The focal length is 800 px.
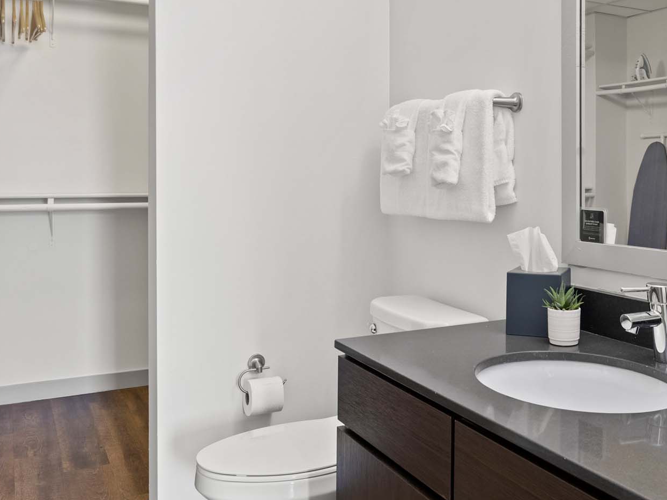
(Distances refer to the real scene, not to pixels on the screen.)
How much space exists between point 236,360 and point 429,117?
97 cm

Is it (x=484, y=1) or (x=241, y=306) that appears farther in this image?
(x=241, y=306)

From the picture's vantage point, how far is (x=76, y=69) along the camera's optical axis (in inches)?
162

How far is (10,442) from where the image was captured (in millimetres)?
3642

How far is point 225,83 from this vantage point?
97.7 inches

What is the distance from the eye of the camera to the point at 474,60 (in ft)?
7.11

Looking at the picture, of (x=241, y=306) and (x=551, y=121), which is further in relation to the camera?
(x=241, y=306)

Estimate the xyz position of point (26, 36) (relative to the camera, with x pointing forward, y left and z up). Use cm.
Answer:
(393, 142, 102)

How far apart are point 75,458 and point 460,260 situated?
187 centimetres

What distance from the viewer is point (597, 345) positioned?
1.61 meters

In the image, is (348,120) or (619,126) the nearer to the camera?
(619,126)

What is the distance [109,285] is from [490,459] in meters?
3.42

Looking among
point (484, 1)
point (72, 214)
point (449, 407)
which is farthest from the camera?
point (72, 214)

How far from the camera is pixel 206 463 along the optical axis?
7.08 feet

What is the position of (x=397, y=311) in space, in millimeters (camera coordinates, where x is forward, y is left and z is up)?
(2309, -190, -168)

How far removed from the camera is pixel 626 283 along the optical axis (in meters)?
1.66

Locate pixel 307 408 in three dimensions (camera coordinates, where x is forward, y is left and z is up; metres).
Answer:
(2.72, 0.07, -0.50)

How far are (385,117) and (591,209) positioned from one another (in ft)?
2.67

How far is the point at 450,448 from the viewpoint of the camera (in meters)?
1.32

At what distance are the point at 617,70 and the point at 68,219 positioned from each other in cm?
322

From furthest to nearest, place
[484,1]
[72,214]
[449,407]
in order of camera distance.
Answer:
[72,214] > [484,1] > [449,407]

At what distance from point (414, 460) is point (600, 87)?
0.88 metres

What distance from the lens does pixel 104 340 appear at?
4.37m
